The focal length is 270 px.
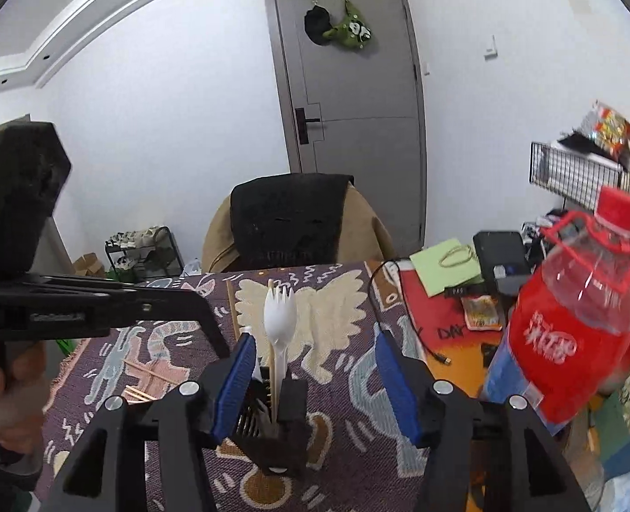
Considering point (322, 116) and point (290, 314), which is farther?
point (322, 116)

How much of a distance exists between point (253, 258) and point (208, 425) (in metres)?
0.616

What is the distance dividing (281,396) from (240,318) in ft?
0.979

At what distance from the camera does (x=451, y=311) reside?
0.419 meters

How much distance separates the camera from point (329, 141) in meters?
1.563

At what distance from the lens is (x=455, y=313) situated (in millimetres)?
411

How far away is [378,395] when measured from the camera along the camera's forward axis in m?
0.301

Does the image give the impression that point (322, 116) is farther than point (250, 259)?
Yes

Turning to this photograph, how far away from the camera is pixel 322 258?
0.631 m

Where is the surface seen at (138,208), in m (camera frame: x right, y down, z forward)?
(-1.395, -0.392, 1.787)

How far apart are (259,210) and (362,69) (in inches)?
50.22

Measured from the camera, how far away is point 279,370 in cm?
21.2

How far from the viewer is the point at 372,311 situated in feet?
1.464

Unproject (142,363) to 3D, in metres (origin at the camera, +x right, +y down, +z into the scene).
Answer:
(-0.305, 0.187, 0.379)

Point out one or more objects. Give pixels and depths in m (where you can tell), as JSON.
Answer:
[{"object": "white plastic spork", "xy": [278, 316], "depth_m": 0.208}, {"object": "black utensil holder", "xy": [277, 427], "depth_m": 0.172}, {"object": "draped chair", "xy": [292, 224], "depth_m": 0.633}, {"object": "patterned cloth", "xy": [345, 409], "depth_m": 0.292}, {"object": "big red-labelled bottle", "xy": [579, 316]}]

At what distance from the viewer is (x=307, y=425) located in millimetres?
278

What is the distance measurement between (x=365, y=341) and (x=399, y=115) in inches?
60.37

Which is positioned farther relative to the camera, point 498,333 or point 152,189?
point 152,189
